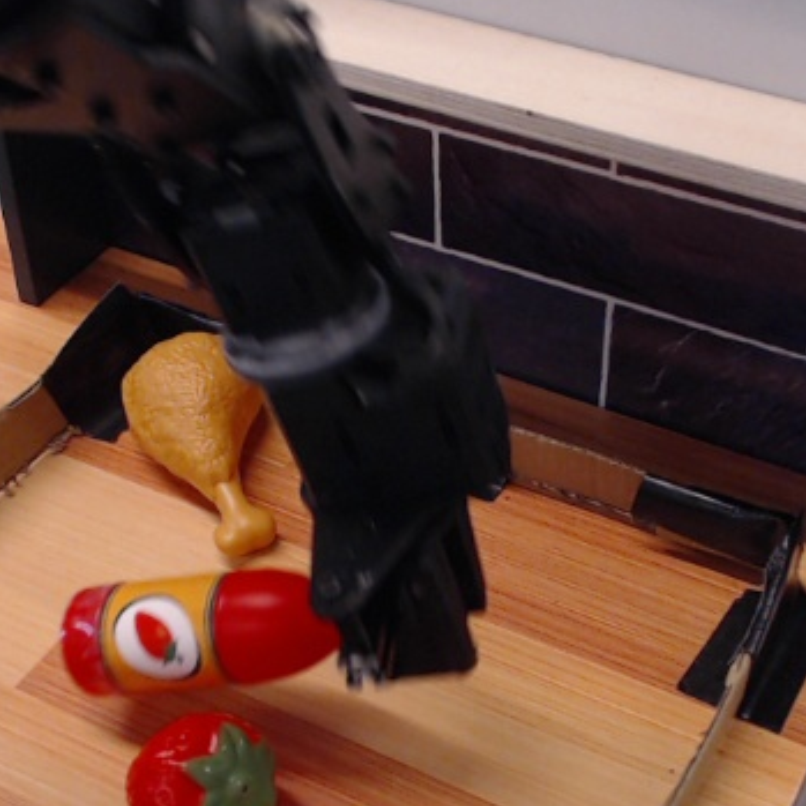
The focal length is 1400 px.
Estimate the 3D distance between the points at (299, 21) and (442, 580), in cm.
13.5
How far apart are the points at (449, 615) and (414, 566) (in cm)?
2.0
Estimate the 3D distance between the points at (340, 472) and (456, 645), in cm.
5.8
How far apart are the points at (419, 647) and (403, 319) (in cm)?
9.8
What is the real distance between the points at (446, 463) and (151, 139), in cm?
9.9
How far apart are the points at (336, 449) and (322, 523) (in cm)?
1.9
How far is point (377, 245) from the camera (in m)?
0.305
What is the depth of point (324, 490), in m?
0.335
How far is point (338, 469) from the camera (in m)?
0.330
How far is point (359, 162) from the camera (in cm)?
29.9
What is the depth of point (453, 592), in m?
0.356
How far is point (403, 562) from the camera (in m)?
0.338
